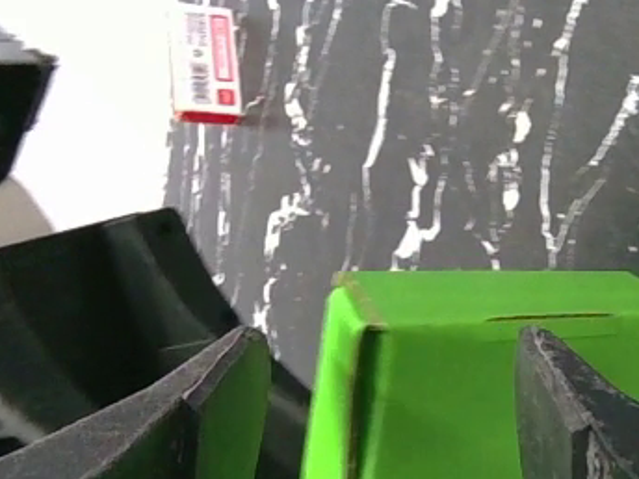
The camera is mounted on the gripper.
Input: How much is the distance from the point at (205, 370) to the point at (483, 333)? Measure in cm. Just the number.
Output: 6.4
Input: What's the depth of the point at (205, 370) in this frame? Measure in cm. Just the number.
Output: 12.0
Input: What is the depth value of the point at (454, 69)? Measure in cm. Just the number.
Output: 27.5
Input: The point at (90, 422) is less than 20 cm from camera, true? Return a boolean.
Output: True
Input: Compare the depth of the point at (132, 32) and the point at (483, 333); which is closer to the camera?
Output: point at (483, 333)
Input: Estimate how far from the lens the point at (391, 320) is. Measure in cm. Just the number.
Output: 15.7
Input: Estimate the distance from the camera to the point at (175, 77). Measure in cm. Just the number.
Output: 47.4
